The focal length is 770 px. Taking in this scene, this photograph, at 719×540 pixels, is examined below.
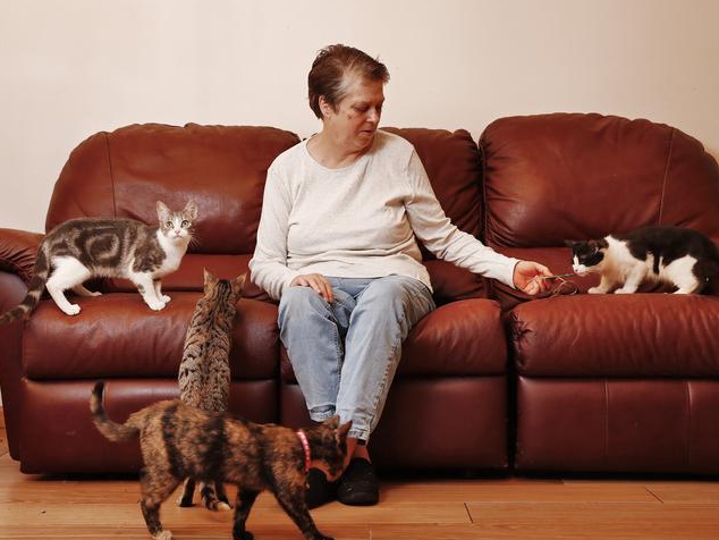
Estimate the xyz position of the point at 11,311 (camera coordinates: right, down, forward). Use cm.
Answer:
(-90, 11, 201)

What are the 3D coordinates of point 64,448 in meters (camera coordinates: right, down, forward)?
(-0.78, 0.47, 2.04)

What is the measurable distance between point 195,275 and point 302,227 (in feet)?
1.57

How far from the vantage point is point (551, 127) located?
2.76 m

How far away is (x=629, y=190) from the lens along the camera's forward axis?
2.66m

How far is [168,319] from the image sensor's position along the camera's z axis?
6.60ft

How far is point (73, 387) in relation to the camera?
2.04 meters

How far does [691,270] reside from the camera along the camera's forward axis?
2243mm

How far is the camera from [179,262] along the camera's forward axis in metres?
2.26

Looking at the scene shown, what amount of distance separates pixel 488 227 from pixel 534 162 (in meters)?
0.27

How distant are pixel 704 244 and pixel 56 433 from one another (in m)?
1.89

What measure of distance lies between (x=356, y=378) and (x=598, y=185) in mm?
1285

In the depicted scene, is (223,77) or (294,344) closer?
(294,344)

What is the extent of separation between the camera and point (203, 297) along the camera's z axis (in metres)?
2.00

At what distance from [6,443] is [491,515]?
1683 mm

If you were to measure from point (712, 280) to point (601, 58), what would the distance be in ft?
3.82

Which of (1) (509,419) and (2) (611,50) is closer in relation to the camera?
(1) (509,419)

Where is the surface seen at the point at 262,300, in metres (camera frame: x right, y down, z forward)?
(-0.31, 0.09, 2.45)

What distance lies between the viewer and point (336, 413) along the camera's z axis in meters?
1.85

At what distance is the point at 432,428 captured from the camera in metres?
2.04

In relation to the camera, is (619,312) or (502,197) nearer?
(619,312)
